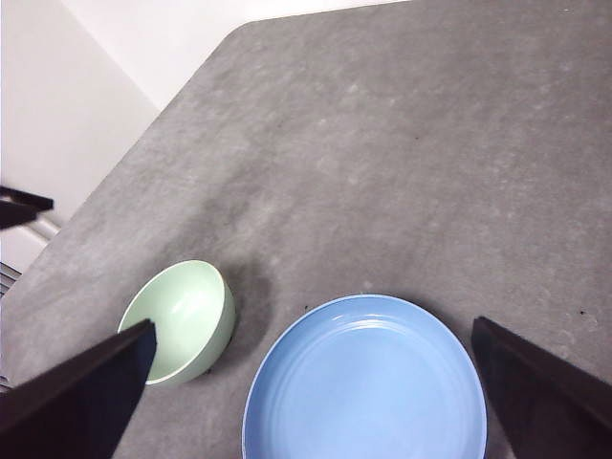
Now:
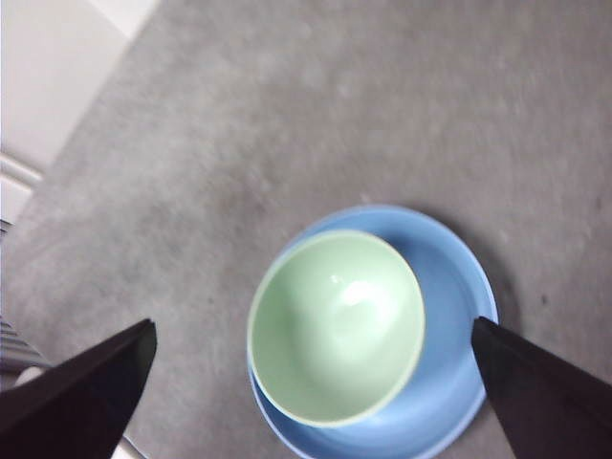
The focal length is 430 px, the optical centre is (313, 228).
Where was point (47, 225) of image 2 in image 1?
[57, 277]
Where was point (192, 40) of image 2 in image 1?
[217, 118]
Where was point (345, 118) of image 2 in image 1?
[352, 205]
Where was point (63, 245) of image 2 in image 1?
[71, 299]
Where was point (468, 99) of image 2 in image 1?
[465, 201]
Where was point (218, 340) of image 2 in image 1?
[213, 412]
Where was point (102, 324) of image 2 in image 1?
hidden
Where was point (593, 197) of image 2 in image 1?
[577, 305]
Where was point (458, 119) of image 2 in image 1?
[455, 218]
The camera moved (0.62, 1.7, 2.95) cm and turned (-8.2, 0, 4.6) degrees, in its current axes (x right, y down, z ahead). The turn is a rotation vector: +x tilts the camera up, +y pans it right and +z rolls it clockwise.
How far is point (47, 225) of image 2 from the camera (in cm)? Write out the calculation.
Same point in image 1: (57, 277)
Lens distortion: small
With the camera's turn undone = (57, 277) rotated by (8.2, 0, -4.6) degrees = (62, 235)
Shift in x = 62 − 47 = 15 px
Pixels from centre = 62 − 313 = -251 px
Depth = (focal length × move right − pixels from centre × move ahead) ÷ shift = (430 × 0.62 − (-251) × 2.95) ÷ 15 = (266.6 − (-740.45)) ÷ 15 = 1007.05 ÷ 15 = 67.1 cm
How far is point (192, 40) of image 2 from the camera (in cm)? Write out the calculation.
Same point in image 1: (217, 118)
Lens distortion: small
With the camera's turn undone = (217, 118) rotated by (8.2, 0, -4.6) degrees = (201, 58)
Shift in y = 58 − 40 = 18 px
Pixels from centre = 58 − 228 = -170 px
Depth = (focal length × move down − pixels from centre × move ahead) ÷ shift = (430 × 1.7 − (-170) × 2.95) ÷ 18 = (731 − (-501.5)) ÷ 18 = 1232.5 ÷ 18 = 68.5 cm
